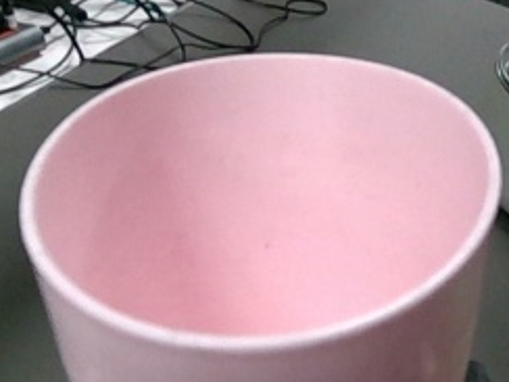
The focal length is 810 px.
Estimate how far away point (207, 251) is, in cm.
15.8
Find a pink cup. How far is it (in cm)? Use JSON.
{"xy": [257, 226], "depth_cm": 16.0}
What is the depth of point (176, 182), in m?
0.15
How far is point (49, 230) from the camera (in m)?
0.11
